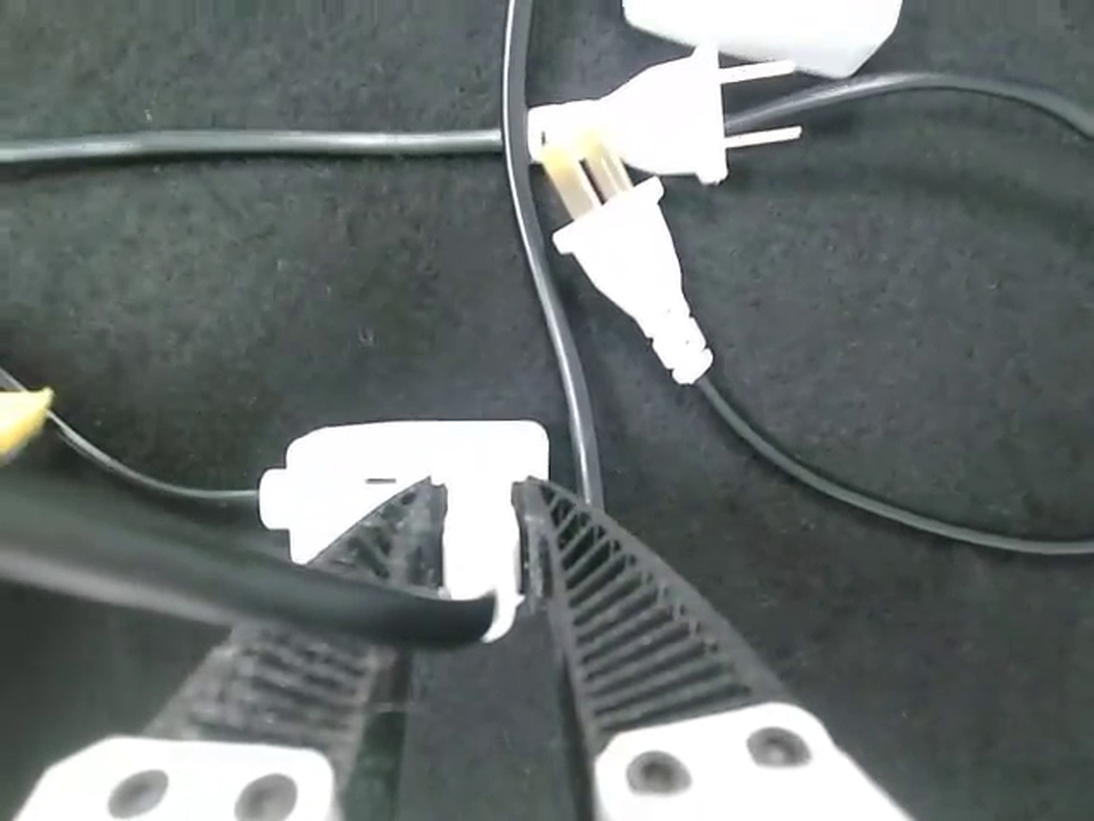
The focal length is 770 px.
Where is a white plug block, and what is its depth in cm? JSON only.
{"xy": [829, 35], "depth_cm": 14.4}
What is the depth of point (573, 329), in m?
0.16
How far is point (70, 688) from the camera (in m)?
0.17
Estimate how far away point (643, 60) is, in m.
0.16
